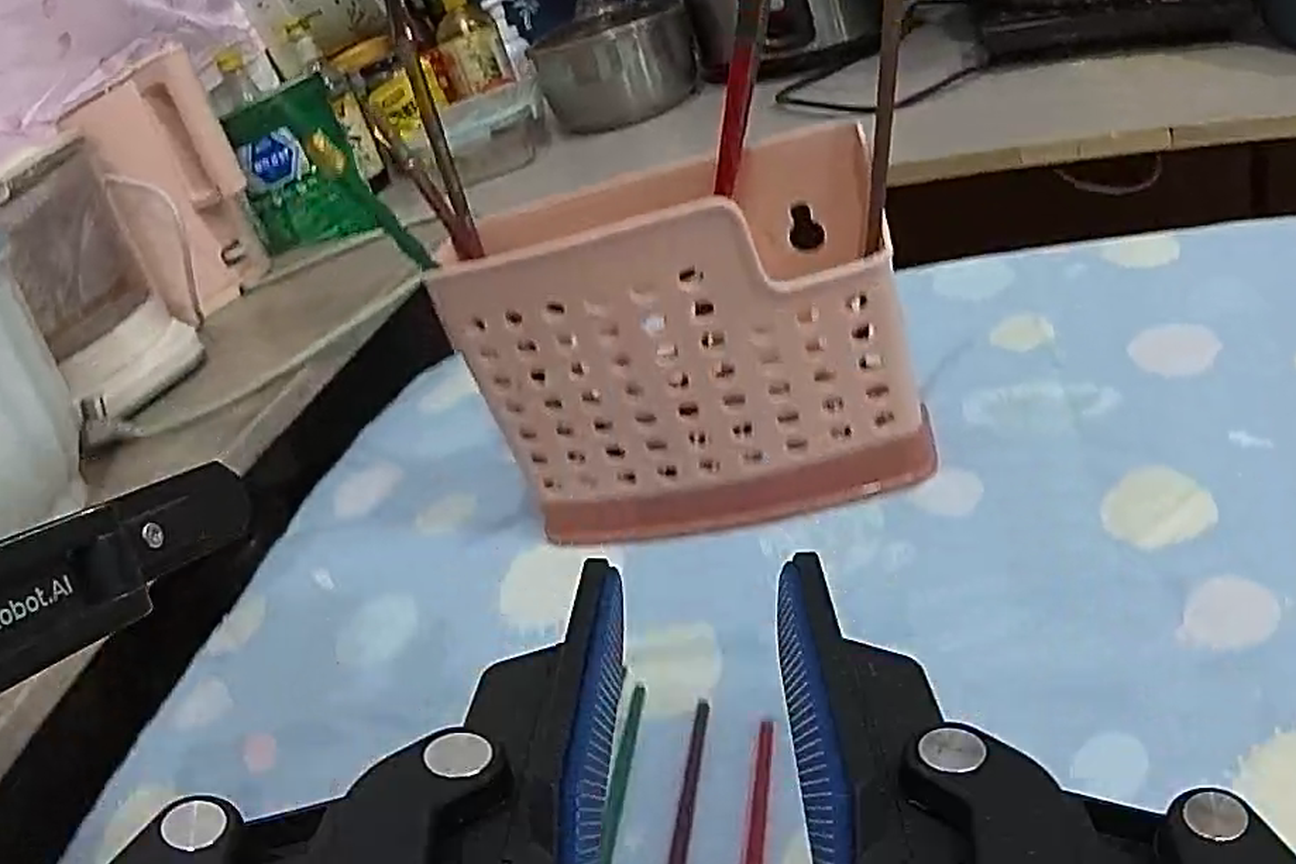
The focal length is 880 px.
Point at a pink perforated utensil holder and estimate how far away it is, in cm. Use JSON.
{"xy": [679, 357], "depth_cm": 34.6}
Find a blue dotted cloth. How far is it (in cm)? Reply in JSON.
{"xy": [1251, 522], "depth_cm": 28.2}
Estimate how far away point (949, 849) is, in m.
0.068
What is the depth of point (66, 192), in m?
0.573
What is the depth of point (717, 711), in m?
0.298
